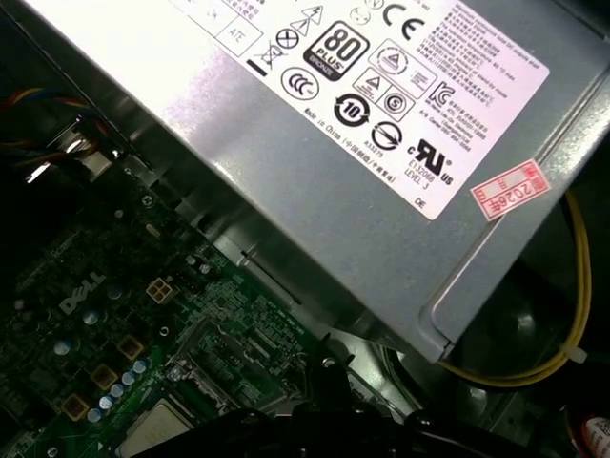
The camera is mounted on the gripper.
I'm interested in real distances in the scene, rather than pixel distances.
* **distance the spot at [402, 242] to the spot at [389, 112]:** 1 inch.
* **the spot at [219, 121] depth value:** 3 inches.
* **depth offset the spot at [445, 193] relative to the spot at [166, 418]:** -4 inches.
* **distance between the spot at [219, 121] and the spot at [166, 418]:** 7 inches.
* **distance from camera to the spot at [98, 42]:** 3 inches.
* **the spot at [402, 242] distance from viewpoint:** 3 inches.
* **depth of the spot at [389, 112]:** 3 inches.
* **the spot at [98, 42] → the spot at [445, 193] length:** 3 inches.
